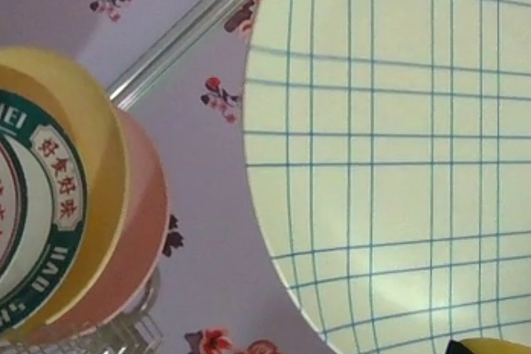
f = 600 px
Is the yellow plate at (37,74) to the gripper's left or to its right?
Left
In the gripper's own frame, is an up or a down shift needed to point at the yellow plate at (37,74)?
Down
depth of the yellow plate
41.9 cm
